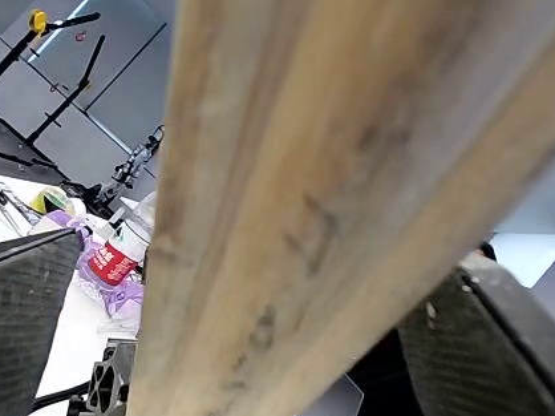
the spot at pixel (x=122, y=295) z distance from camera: 82.4 cm.
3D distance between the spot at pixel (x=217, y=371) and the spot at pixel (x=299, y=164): 5.6 cm.
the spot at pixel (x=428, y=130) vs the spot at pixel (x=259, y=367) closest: The spot at pixel (x=428, y=130).
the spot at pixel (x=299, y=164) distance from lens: 6.3 cm.
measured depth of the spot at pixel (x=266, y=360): 8.8 cm.
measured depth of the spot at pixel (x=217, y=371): 9.2 cm.
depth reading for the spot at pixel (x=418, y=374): 8.1 cm.
